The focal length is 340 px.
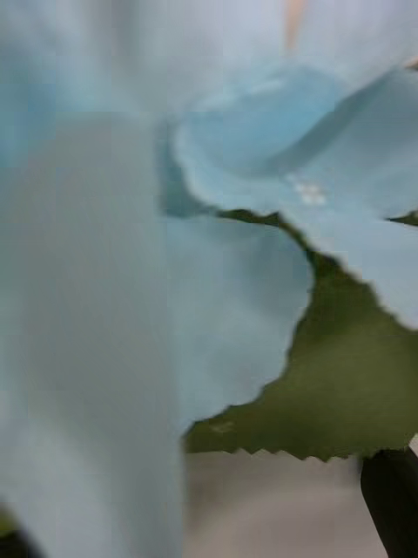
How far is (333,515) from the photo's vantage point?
4.15 inches

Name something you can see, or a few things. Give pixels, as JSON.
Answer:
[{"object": "leaf", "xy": [340, 401]}]

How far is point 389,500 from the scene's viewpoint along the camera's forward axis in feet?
0.273

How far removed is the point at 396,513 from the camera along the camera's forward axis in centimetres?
8.0

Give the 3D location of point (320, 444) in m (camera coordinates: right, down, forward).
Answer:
(0.031, 0.044, 0.091)

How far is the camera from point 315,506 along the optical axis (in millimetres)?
106

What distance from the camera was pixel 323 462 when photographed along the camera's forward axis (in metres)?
0.099

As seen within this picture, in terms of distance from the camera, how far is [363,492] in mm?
103

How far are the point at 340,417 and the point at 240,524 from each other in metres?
0.057

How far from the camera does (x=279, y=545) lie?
0.367 feet

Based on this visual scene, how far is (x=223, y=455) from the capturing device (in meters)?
0.108

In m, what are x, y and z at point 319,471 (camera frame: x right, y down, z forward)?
(0.035, 0.058, 0.103)
